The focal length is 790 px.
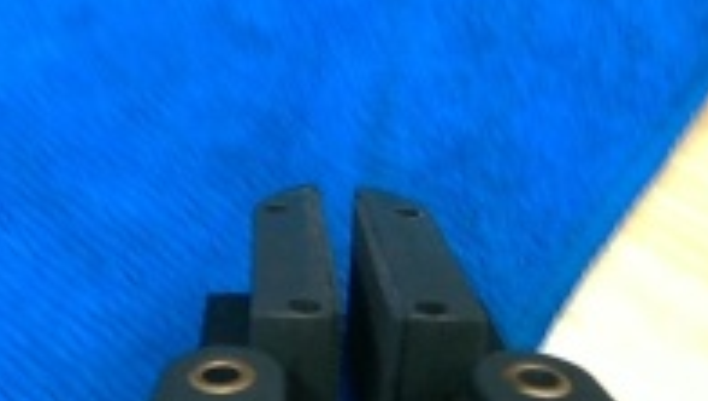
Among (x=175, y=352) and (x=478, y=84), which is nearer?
(x=175, y=352)

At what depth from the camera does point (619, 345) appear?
0.129 m

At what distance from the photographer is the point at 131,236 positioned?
12.3 cm

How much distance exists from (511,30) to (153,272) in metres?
0.083

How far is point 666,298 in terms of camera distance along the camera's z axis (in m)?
0.134

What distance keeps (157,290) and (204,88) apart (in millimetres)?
43

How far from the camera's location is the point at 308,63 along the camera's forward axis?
145 mm

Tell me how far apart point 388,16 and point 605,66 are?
1.67 inches

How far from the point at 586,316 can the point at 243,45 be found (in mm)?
77

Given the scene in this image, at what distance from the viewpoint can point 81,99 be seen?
14.0 centimetres

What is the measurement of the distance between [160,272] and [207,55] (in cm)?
4.7

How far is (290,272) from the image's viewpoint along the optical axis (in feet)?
0.272

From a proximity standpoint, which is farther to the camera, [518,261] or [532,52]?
[532,52]

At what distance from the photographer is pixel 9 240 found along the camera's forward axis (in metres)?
0.121

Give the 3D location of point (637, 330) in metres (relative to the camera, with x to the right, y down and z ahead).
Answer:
(0.045, 0.021, 0.131)

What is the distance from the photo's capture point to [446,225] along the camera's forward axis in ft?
0.405

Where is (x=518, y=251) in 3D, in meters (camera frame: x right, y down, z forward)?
(0.024, 0.008, 0.122)

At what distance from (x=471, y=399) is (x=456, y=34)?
0.304 feet

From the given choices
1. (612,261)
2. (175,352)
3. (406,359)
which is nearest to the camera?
(406,359)

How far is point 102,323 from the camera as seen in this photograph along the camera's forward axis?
0.370 feet

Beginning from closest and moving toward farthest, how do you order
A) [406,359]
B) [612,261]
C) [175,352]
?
[406,359] → [175,352] → [612,261]

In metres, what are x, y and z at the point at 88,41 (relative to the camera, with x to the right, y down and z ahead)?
(-0.051, -0.031, 0.147)
